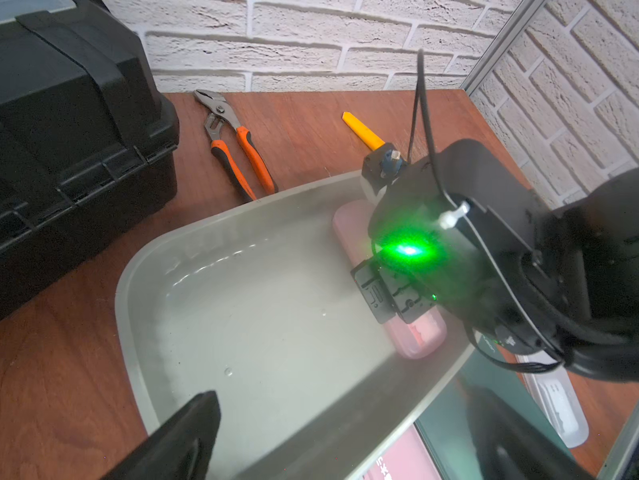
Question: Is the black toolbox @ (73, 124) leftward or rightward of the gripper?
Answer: Left

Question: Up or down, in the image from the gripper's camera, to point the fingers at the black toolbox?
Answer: Up

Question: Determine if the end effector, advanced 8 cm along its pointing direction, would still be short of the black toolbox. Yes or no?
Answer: Yes

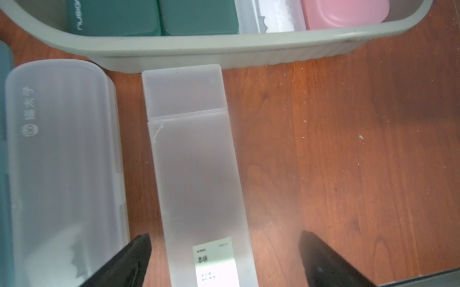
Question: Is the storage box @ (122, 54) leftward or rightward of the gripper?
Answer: Left

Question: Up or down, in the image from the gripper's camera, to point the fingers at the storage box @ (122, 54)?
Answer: Up

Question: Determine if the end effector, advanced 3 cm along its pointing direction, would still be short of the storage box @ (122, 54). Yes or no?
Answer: Yes

